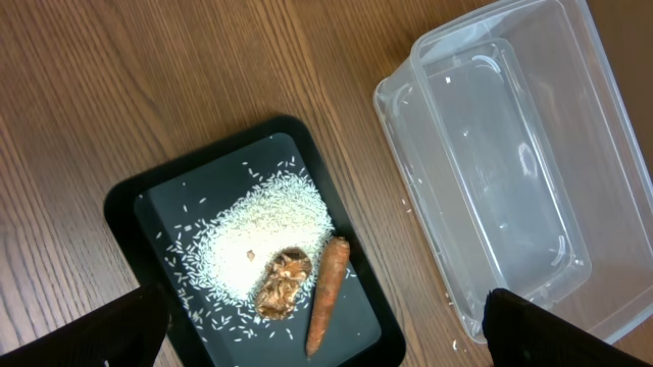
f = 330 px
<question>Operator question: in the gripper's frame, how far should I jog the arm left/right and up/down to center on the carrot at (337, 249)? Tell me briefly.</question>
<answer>Shift 0.9 centimetres right and 12.8 centimetres down.</answer>
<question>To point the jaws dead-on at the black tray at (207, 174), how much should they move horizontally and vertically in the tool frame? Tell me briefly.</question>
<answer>Move 11.7 centimetres left and 6.1 centimetres down.</answer>
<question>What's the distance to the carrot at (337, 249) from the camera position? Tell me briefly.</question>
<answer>Maybe 32.6 centimetres.</answer>
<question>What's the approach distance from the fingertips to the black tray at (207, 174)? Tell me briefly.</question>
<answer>22.3 centimetres more.</answer>
